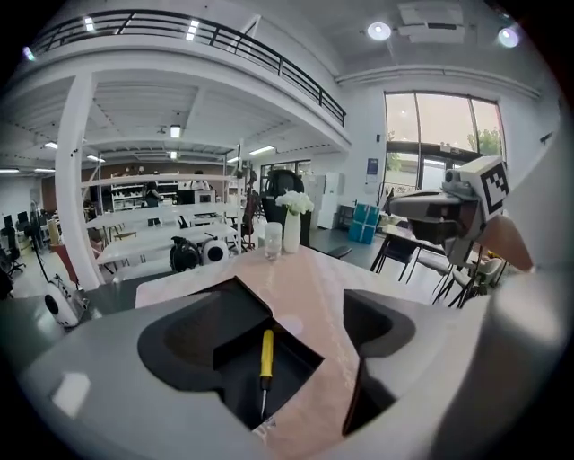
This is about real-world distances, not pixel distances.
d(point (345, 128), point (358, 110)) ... 0.74 metres
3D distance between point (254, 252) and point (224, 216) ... 2.01 metres
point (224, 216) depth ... 2.34 metres
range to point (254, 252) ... 0.59 metres
